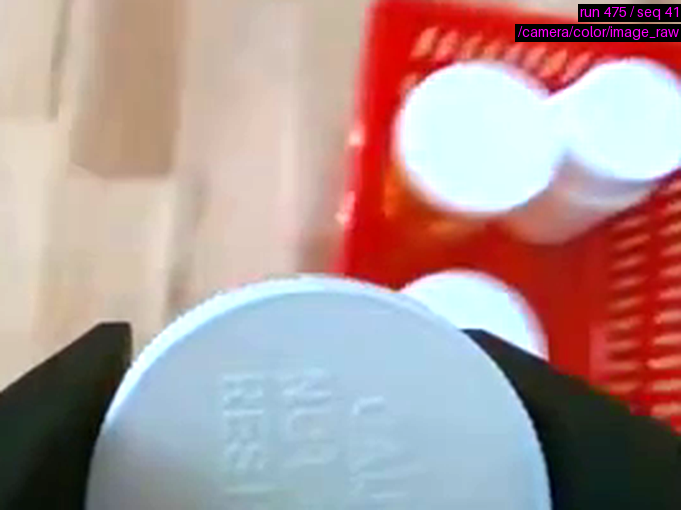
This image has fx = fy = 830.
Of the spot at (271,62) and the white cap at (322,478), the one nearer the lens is the white cap at (322,478).
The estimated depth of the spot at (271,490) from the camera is 0.078m.
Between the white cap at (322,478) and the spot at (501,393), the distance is 0.019m.
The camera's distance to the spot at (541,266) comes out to 0.303m.
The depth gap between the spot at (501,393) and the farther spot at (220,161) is 0.218m.
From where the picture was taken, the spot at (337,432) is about 0.079m away.
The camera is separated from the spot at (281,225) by 0.297m.
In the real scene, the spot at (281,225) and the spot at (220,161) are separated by 0.033m, point to point.
